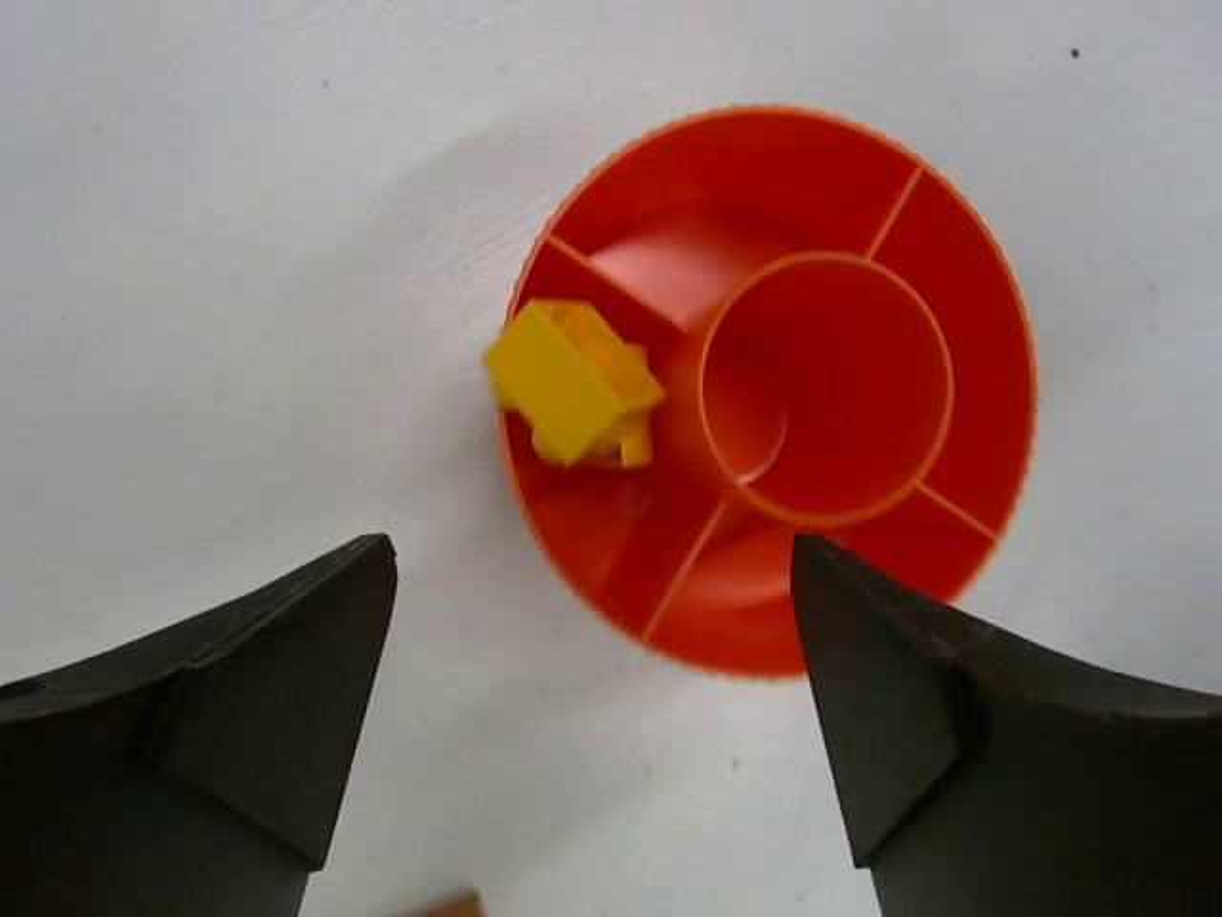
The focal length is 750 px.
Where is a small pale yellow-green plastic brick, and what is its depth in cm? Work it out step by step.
Location: (558, 363)
Endpoints: (520, 312), (610, 428)
Size in the image = √((610 - 520)² + (428 - 312)²) = 147 px
Actual size ≈ 3.2 cm
Distance = focal length × actual size / size in the image = 750 × 3.2 / 147 = 16.3 cm
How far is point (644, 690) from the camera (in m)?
0.286
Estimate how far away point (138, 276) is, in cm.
25.2
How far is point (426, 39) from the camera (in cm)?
26.6
